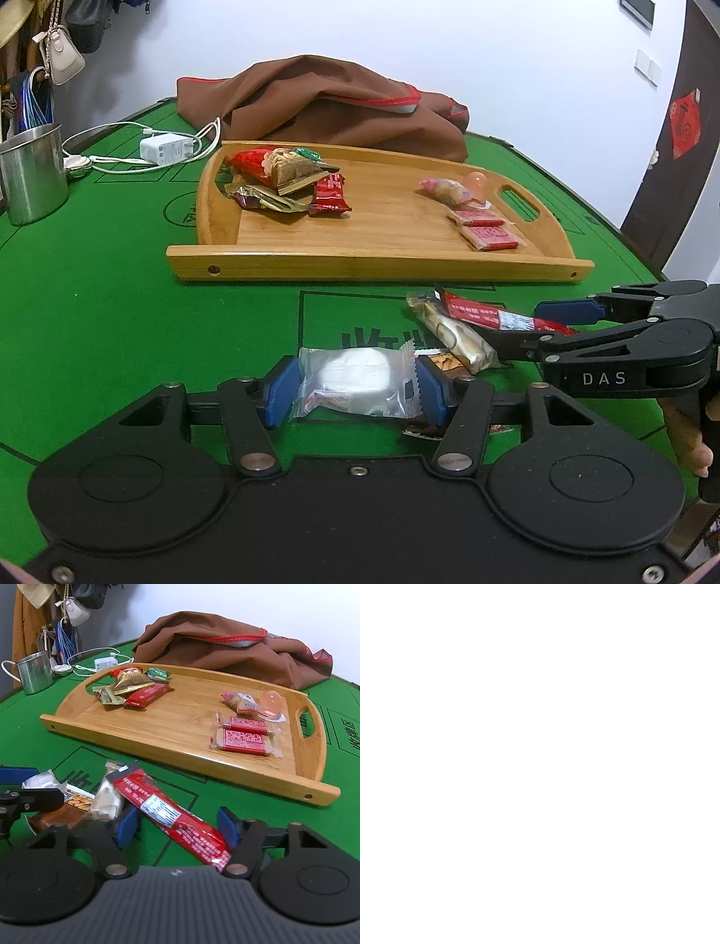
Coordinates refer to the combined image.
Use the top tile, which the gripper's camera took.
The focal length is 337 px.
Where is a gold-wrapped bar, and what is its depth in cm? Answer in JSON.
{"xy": [454, 337], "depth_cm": 18.9}
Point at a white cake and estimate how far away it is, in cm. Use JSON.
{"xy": [356, 380], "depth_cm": 14.7}
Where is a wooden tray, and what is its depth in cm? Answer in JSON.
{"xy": [379, 265], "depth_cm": 22.8}
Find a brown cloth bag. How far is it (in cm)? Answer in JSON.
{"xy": [333, 108], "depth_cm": 39.5}
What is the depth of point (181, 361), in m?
0.160
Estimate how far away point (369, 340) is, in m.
0.200
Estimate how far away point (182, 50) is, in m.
0.642
